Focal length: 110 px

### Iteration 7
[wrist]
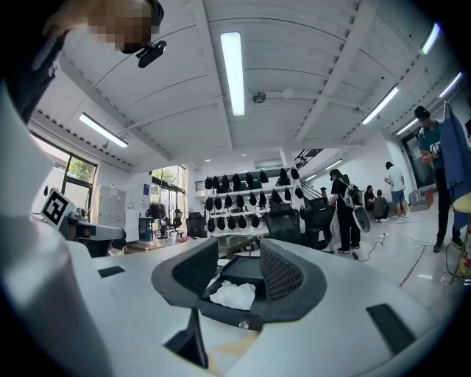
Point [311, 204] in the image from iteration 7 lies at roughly 1.42 m from the camera.

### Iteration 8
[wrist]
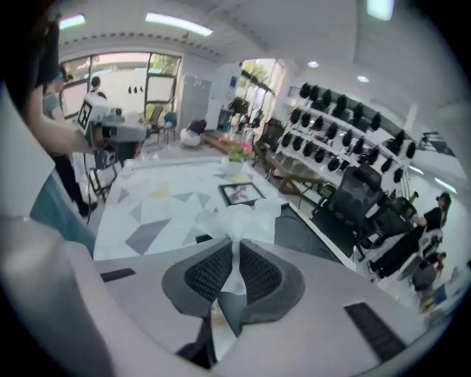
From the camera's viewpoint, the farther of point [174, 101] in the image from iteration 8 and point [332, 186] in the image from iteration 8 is point [174, 101] in the image from iteration 8.
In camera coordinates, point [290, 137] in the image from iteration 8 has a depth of 1.65 m.
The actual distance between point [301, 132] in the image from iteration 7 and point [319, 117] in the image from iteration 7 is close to 0.59 m.
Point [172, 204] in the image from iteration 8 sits 0.31 m from the camera.
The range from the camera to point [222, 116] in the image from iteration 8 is 4.29 m.
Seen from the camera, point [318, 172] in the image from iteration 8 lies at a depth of 1.52 m.
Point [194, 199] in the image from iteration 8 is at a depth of 0.34 m.
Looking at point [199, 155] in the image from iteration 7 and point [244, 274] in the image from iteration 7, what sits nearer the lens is point [244, 274] in the image from iteration 7.
